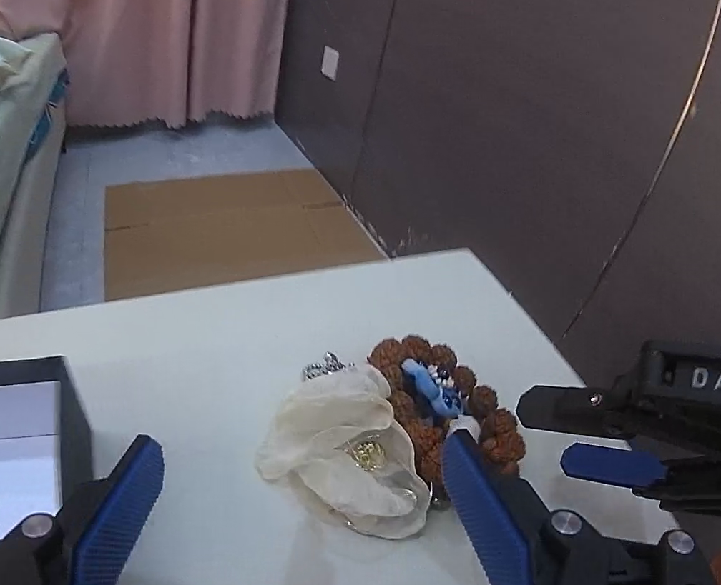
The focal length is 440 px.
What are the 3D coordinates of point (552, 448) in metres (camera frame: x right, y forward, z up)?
(0.121, 0.242, -0.093)

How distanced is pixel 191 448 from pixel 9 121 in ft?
2.266

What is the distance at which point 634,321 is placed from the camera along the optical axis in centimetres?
57.0

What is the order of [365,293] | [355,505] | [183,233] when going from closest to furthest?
[355,505] → [365,293] → [183,233]

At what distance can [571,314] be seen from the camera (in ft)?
2.226

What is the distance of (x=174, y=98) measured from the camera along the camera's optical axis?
135.6 cm

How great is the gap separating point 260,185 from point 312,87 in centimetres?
40.1

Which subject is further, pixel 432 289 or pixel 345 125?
pixel 345 125

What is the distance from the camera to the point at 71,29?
3.405 feet

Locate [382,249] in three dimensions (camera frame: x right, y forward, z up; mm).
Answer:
(59, 1167, 114)

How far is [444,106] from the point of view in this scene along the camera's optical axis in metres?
0.866

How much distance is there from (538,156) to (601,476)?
2.049 feet

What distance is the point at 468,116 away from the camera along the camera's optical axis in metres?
0.814

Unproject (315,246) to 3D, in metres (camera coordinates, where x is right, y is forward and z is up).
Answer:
(-0.113, 1.116, 0.119)

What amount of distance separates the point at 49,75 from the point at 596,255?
130.1cm

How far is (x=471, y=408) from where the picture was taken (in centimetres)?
23.4

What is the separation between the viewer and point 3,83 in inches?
20.76

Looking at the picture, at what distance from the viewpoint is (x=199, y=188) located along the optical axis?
1.221m

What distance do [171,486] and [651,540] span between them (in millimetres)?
285

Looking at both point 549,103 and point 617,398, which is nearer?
point 617,398

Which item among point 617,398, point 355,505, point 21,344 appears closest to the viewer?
point 617,398

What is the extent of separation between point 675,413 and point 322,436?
153 mm

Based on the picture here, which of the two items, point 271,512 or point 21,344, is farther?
point 21,344
